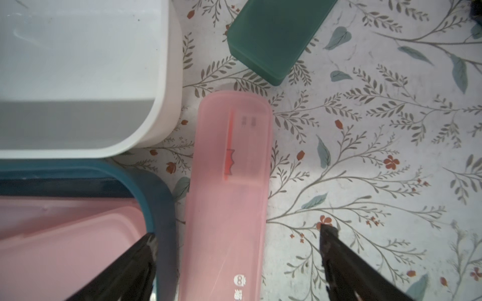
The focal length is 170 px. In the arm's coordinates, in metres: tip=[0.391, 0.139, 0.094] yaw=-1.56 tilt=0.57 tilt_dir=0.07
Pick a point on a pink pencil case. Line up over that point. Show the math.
Pink pencil case: pixel (226, 200)
Spot straight below the gripper: (242, 210)
Offset right in the picture ~ -0.016 m
Offset up in the picture ~ 0.010 m
Picture right, in the arm's axes = (cos(yaw), sin(yaw)) = (cos(-1.56), sin(-1.56)) = (0.011, -1.000)
Picture up, in the arm's axes = (-sin(yaw), cos(yaw)) = (1.000, 0.011)
Move = offset right * picture right + offset up * picture up = -0.016 * (0.011, -1.000) + 0.010 * (1.000, 0.011) = (0.010, 0.016) m
New position = tip + move = (0.391, 0.139) + (0.010, 0.016) = (0.401, 0.155) m
Length of the move = sqrt(0.010**2 + 0.016**2) = 0.019 m
Lined up to begin with (within 0.02 m)? 0.019 < 0.02, so yes
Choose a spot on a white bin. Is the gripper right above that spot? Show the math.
White bin: pixel (91, 57)
Spot straight below the gripper: (242, 210)
Offset right in the picture ~ -0.170 m
Offset up in the picture ~ 0.153 m
Picture right, in the arm's axes = (cos(yaw), sin(yaw)) = (cos(-1.56), sin(-1.56)) = (0.011, -1.000)
Picture up, in the arm's axes = (-sin(yaw), cos(yaw)) = (1.000, 0.011)
Move = offset right * picture right + offset up * picture up = -0.170 * (0.011, -1.000) + 0.153 * (1.000, 0.011) = (0.151, 0.172) m
New position = tip + move = (0.391, 0.139) + (0.151, 0.172) = (0.542, 0.311) m
Length of the move = sqrt(0.151**2 + 0.172**2) = 0.229 m
Lined up (within 0.02 m)? 0.229 >= 0.02, so no
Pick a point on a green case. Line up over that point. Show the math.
Green case: pixel (273, 28)
Spot straight below the gripper: (242, 210)
Offset right in the picture ~ 0.030 m
Offset up in the picture ~ 0.166 m
Picture right, in the arm's axes = (cos(yaw), sin(yaw)) = (cos(-1.56), sin(-1.56)) = (0.011, -1.000)
Picture up, in the arm's axes = (-sin(yaw), cos(yaw)) = (1.000, 0.011)
Move = offset right * picture right + offset up * picture up = 0.030 * (0.011, -1.000) + 0.166 * (1.000, 0.011) = (0.166, -0.028) m
New position = tip + move = (0.391, 0.139) + (0.166, -0.028) = (0.557, 0.111) m
Length of the move = sqrt(0.166**2 + (-0.028)**2) = 0.168 m
Lined up to begin with (within 0.02 m)? 0.168 >= 0.02, so no
